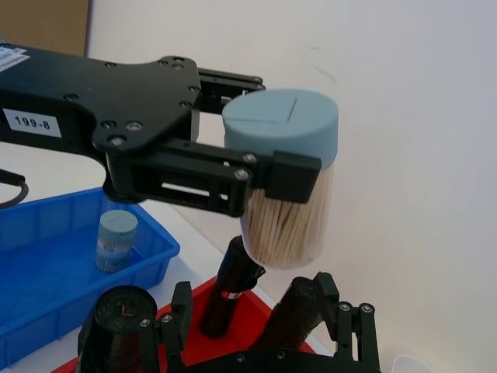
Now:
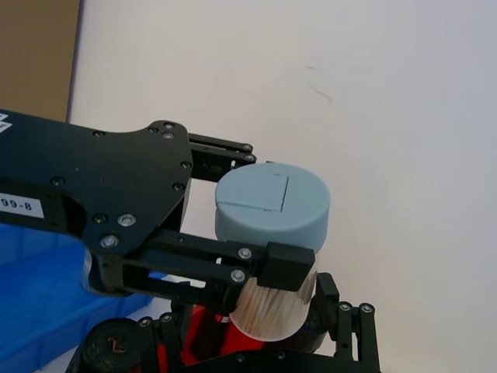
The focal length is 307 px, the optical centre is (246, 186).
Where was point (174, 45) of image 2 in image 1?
[181, 31]
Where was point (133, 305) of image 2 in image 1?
[145, 283]
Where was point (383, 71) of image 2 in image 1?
[387, 47]
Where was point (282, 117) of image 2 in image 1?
hidden
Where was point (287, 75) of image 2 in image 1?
[292, 56]
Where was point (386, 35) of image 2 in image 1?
[391, 10]
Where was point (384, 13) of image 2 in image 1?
out of view
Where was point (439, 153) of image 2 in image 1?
[444, 129]
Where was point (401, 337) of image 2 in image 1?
[407, 315]
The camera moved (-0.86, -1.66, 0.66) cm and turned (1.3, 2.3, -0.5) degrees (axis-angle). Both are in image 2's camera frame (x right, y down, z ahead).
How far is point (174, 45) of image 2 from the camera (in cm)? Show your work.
Same point in image 1: (181, 31)
Lens distortion: small
With the camera's turn undone = (181, 31) rotated by (-1.3, -2.3, 0.5) degrees = (170, 38)
Disparity in y = 38 - 45 = -7 px, too small to triangulate
Depth by eye ≈ 52.3 cm
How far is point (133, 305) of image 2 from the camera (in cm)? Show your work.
Same point in image 1: (145, 283)
Lens distortion: small
With the camera's turn undone = (145, 283) rotated by (-1.3, -2.3, 0.5) degrees = (129, 291)
Disparity in y = 291 - 305 = -14 px
Pixels from centre = 291 - 186 = 105 px
Depth = (focal length · move down - pixels from centre · move ahead) / disparity = (307 · (-1.66) - 105 · 0.66) / (-14) = (-509.62 - 69.3) / (-14) = -578.92 / (-14) = 41.4 cm
